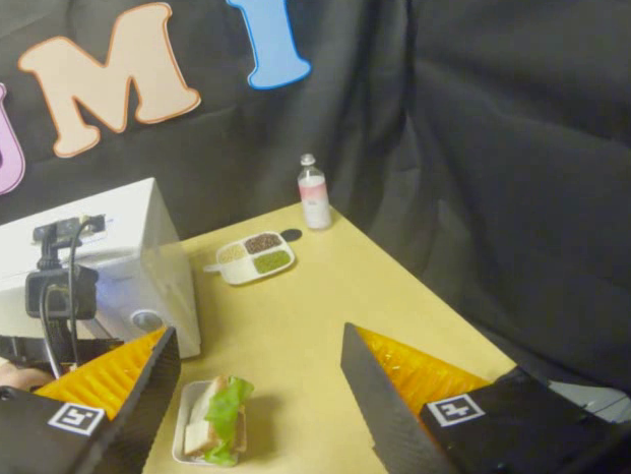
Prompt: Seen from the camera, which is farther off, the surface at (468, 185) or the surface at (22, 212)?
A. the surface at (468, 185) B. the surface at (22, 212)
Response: A.

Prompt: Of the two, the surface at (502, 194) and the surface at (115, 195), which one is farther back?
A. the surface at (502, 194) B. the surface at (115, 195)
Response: A.

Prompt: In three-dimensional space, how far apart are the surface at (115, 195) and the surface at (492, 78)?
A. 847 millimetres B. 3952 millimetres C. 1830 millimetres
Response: A.

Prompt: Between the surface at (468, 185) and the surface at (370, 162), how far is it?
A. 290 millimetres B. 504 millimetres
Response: A.

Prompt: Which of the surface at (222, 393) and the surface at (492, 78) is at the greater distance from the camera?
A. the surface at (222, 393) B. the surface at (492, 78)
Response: B.

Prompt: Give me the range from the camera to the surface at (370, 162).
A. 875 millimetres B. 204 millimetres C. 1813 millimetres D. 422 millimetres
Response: A.

